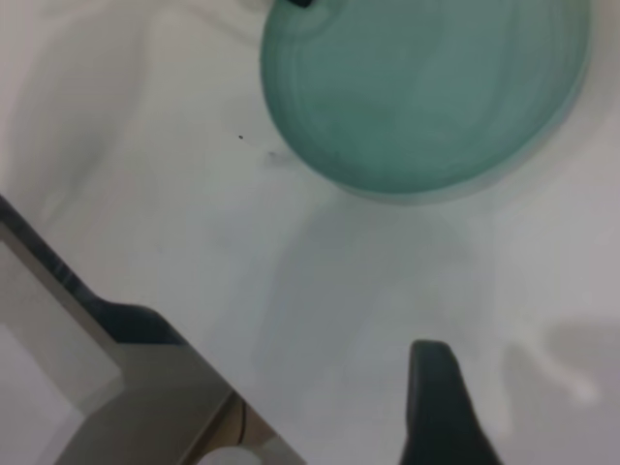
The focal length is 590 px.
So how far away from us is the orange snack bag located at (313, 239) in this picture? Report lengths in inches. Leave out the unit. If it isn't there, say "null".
null
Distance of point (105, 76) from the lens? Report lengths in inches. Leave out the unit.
19.3
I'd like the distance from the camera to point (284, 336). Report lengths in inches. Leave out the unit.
14.9
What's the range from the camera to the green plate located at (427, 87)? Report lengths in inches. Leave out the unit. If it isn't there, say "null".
14.6
